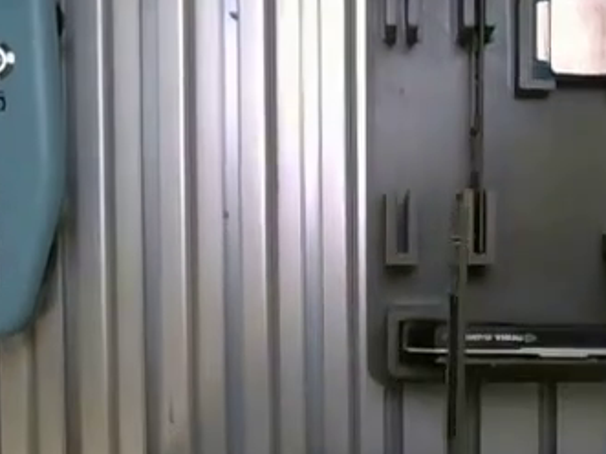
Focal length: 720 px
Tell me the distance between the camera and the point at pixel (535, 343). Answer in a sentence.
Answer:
Its depth is about 273 mm.
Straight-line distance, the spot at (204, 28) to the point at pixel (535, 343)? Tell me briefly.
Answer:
Estimated: 225 mm.
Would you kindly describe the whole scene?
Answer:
A pale, metallic-looking surface with vertical ridges fills much of the view, and a rounded blue-grey object reaches in from the left. On the right is a dark grey panel with small upright holders, a thin upright piece, and a dark horizontal piece with light markings lying in a slot. A shiny, pinkish object is partly visible in the upper right corner.
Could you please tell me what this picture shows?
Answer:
It shows a close view of a ridged, silvery-grey surface beside a dark grey panel with slotted holders, with part of a blue-grey object at the left edge.
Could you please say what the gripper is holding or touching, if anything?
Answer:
Nothing that can clearly be seen.
